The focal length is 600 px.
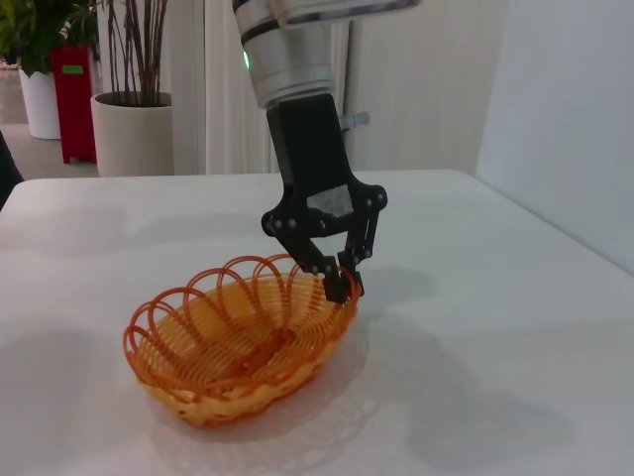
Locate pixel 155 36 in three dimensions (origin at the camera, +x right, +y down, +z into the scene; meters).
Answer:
(-0.646, -0.780, 2.323)

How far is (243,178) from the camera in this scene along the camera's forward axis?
2.555ft

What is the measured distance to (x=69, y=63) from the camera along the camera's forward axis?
116.85 inches

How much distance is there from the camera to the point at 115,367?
39.2cm

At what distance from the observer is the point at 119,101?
2.48 metres

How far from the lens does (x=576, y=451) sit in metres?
0.34

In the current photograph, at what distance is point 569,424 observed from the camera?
1.184 feet

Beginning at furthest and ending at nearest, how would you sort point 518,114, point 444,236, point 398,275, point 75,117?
point 75,117 → point 518,114 → point 444,236 → point 398,275

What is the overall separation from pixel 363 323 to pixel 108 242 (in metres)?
0.27

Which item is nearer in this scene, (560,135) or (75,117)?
(560,135)

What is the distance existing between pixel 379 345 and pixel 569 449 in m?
0.14

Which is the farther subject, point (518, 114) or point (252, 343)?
point (518, 114)

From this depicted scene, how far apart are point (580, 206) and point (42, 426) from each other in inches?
21.93

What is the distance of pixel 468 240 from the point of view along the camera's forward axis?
2.046 feet

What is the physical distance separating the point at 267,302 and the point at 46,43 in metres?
2.97

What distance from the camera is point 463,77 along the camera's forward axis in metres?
1.06

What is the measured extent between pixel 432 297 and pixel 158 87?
2.21m

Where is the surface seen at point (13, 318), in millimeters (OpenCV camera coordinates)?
(-226, 58, 442)

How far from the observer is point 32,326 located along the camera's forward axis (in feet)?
1.42

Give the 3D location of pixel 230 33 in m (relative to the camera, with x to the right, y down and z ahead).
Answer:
(-0.245, -0.542, 1.587)

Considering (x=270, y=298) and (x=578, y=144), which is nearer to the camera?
(x=270, y=298)

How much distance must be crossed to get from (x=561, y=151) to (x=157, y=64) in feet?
6.61

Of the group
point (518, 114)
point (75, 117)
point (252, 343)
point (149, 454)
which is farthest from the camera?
point (75, 117)
